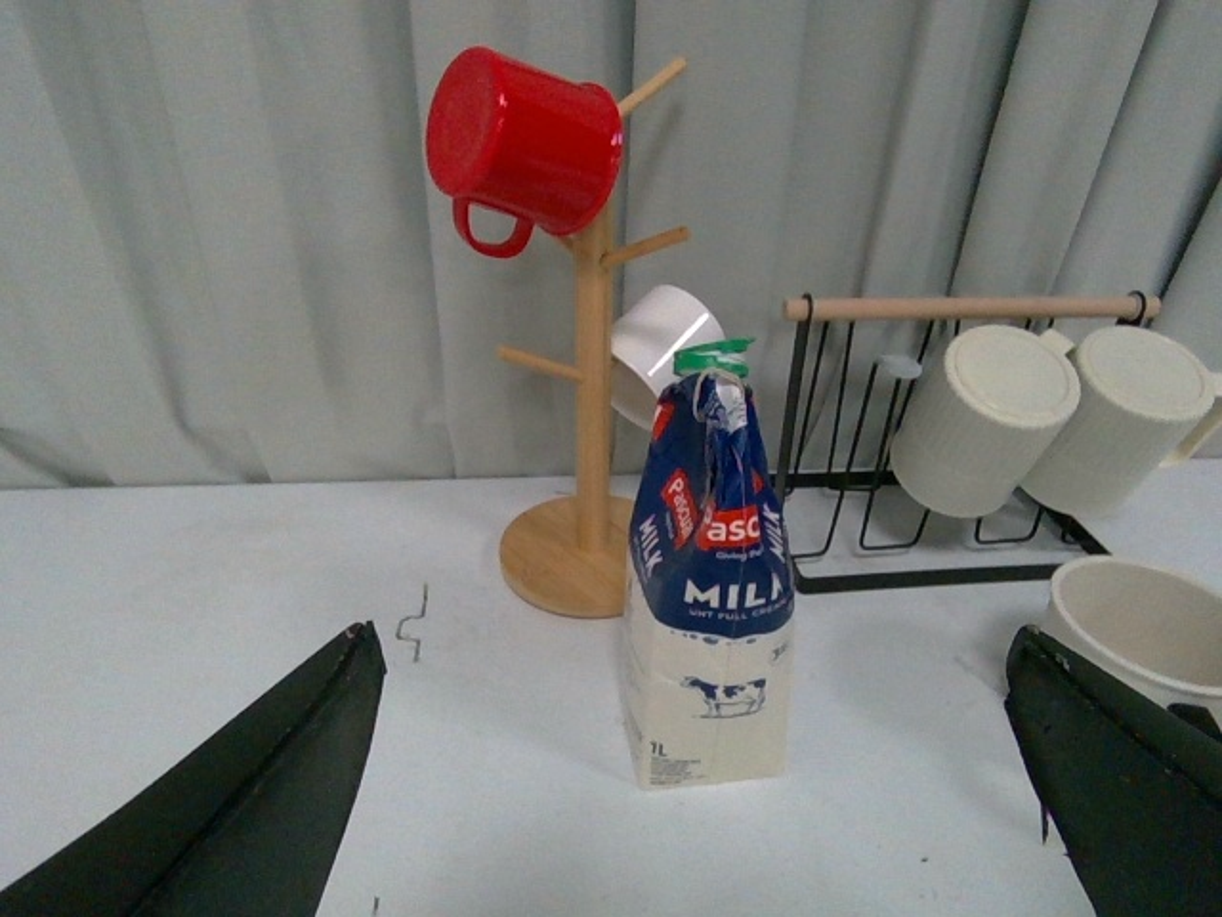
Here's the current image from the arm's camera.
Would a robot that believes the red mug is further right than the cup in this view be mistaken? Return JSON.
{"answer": "yes"}
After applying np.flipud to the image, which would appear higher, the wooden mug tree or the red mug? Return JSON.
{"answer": "the wooden mug tree"}
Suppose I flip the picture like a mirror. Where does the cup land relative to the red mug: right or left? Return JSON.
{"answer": "left"}
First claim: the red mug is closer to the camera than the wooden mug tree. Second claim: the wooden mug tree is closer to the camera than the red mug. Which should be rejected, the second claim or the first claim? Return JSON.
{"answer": "the second claim"}
